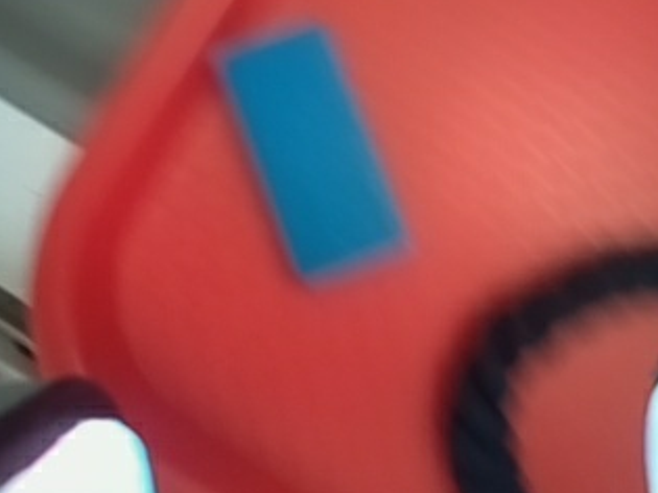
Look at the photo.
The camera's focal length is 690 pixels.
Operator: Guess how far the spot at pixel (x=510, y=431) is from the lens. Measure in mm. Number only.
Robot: 199
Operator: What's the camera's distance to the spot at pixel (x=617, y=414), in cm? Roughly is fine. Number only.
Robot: 20
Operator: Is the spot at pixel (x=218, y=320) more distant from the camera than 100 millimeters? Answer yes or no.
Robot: Yes
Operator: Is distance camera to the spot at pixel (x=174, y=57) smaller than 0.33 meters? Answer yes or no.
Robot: Yes
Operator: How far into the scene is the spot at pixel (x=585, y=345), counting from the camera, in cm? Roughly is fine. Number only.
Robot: 20
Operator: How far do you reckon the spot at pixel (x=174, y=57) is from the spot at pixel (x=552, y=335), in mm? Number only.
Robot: 133
